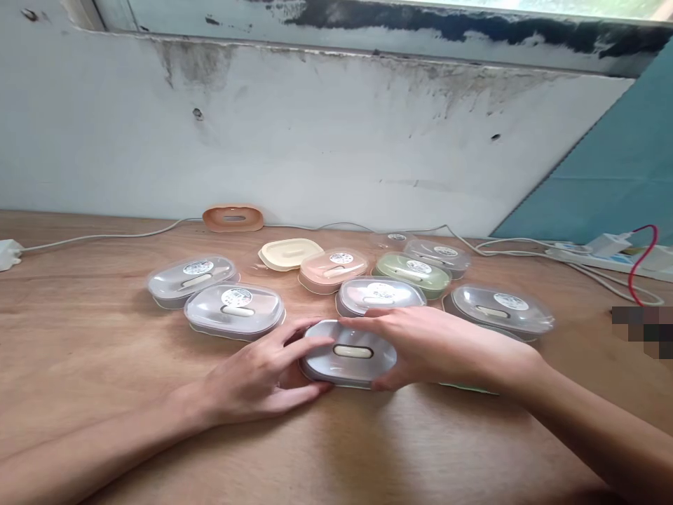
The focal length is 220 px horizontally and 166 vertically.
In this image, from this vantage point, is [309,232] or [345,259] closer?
[345,259]

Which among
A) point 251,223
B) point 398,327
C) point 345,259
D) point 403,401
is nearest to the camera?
point 398,327

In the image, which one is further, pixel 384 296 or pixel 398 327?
pixel 384 296

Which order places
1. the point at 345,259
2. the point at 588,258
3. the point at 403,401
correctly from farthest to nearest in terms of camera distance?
1. the point at 588,258
2. the point at 345,259
3. the point at 403,401

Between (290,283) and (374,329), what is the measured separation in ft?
0.70

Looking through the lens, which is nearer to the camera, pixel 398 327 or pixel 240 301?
pixel 398 327

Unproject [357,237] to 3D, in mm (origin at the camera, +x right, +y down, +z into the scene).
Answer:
(52, -50, 571)

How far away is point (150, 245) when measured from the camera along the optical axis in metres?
0.46

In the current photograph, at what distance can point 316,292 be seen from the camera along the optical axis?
0.39 m

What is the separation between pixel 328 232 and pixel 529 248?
0.54 meters

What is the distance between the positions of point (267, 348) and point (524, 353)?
225mm

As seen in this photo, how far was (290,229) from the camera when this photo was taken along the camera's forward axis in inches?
22.86

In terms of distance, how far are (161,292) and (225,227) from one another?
0.873ft

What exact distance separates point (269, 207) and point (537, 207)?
2.172 feet

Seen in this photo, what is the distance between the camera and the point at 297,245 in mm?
454

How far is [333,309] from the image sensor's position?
14.15 inches

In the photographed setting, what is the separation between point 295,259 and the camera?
16.77 inches

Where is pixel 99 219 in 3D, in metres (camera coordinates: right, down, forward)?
(-0.608, -0.113, 0.512)

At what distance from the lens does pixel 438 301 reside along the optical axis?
0.41 m

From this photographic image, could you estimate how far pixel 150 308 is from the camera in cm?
32.2

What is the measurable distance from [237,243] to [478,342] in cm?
48.0

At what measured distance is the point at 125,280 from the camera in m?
0.37

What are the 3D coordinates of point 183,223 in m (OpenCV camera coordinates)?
(-0.397, -0.099, 0.538)
